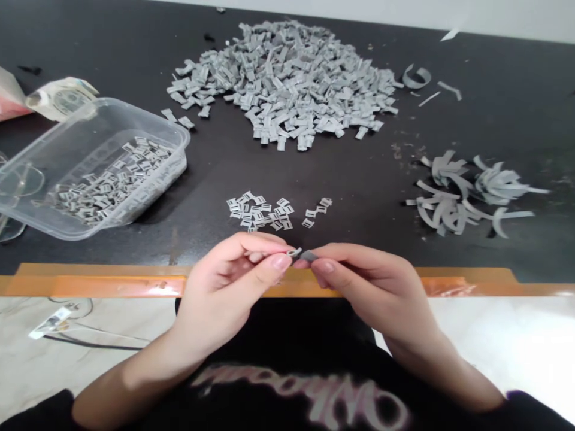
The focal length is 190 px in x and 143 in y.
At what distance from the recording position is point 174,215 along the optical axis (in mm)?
218

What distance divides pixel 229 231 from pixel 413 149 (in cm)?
30.7

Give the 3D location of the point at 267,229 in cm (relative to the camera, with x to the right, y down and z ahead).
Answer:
(-2.6, 2.3, 22.9)

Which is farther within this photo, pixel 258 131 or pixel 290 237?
pixel 258 131

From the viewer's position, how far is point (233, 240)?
5.26 inches

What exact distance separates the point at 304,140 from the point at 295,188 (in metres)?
0.094

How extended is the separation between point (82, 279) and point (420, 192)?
1.324 meters

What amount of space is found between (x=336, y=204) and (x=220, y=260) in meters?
0.178

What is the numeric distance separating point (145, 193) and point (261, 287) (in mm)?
184

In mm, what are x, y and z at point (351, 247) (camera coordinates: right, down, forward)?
(46, 31, 141)

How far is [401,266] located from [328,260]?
0.166 feet

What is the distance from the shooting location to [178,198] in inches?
8.86

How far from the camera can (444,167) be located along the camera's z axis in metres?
0.289

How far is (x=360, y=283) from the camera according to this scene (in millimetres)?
129

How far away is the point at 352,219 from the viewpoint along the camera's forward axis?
0.252 meters

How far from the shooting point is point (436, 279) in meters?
0.248

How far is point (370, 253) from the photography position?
0.136m

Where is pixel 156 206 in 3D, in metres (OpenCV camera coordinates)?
(-0.162, -0.015, 0.220)

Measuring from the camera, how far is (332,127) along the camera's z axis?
0.895 ft
